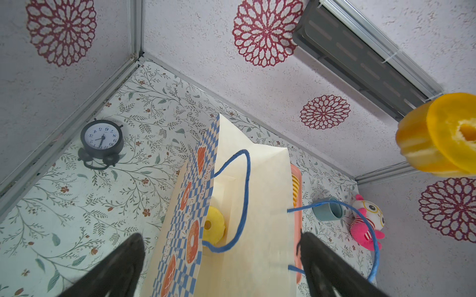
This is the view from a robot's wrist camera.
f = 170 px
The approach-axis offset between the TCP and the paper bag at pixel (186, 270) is 39 mm.
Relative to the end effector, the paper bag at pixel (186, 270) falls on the left.
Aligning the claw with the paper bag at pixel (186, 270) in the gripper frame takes 37 mm left and 95 mm down.
